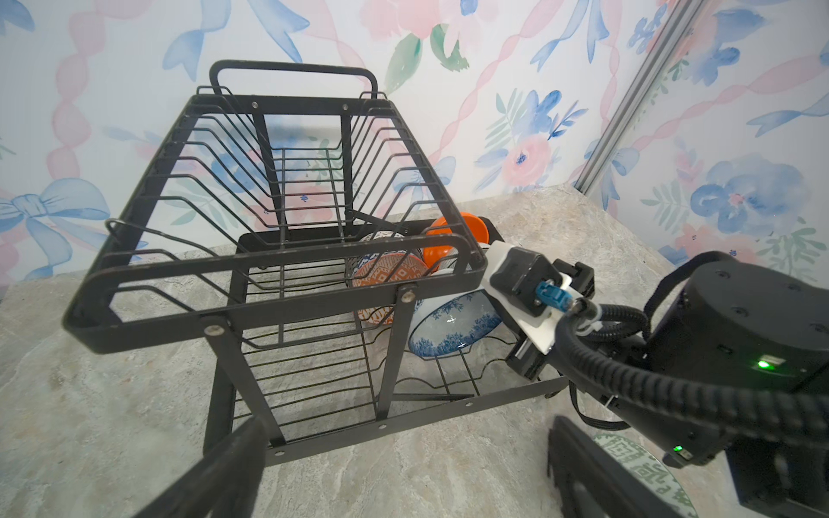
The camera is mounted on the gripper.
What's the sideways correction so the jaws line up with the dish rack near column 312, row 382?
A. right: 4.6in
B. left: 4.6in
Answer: B.
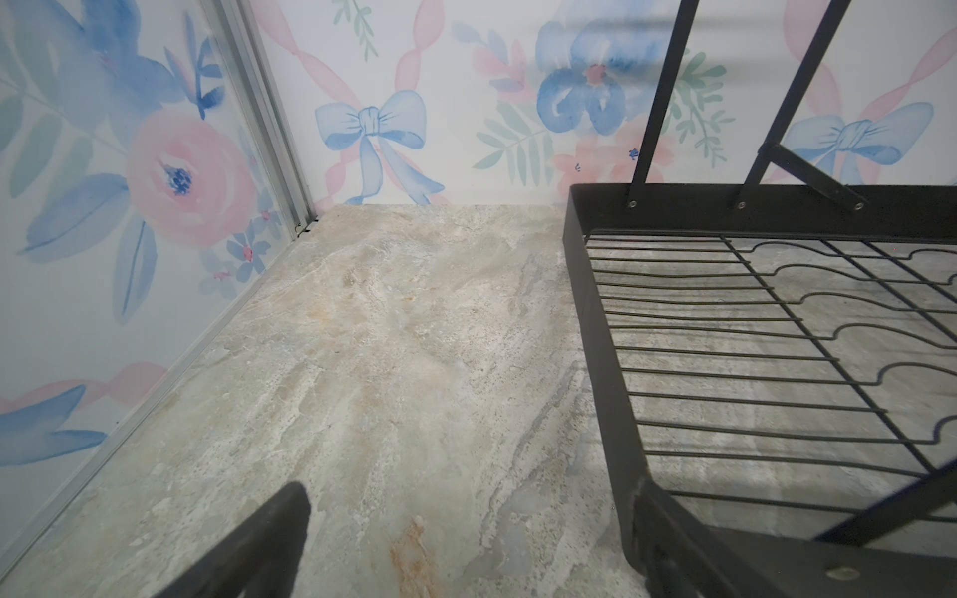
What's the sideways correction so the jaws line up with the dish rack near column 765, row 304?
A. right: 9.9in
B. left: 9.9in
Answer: A.
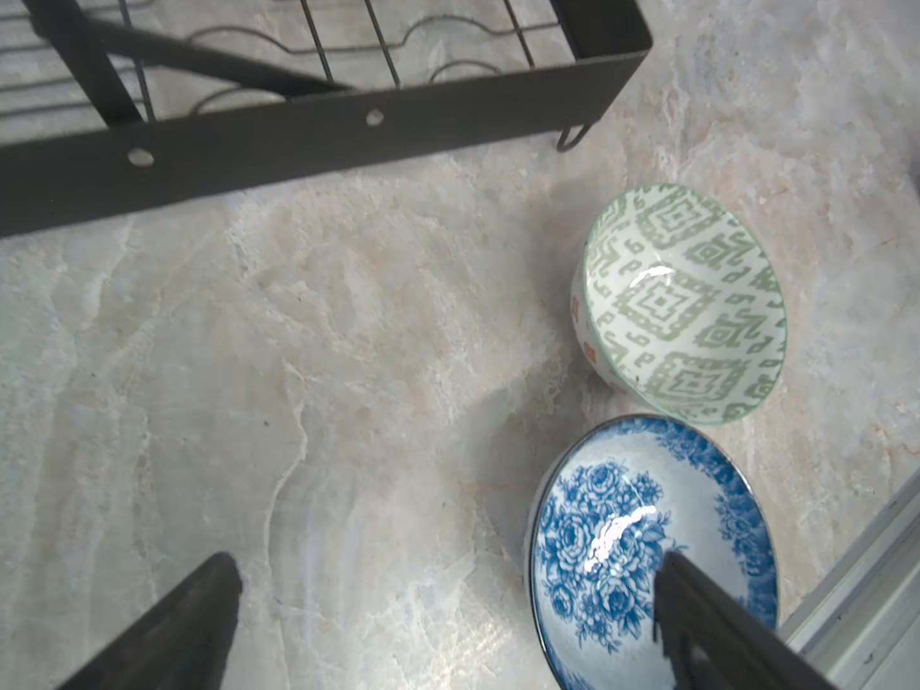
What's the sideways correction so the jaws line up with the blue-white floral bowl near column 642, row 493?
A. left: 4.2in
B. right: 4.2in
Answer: B.
